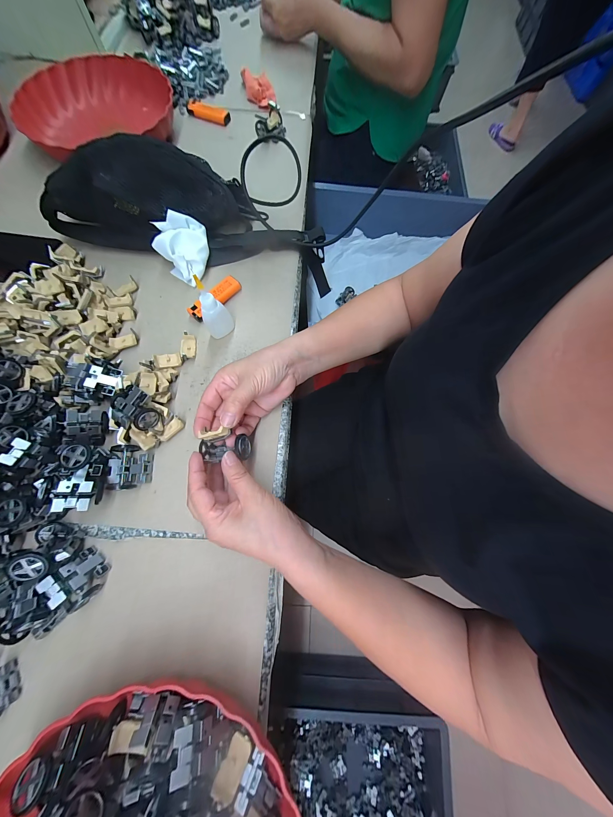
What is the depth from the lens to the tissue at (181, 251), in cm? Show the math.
Opposite edges: (181, 213), (181, 280)
Actual size across the view ≈ 9.5 cm
Apparent size = 280 − 213 = 67 px
Focal length ≈ 260 px
Distance = focal length × actual size ÷ apparent size = 260 × 9.5 ÷ 67 = 36.9 cm
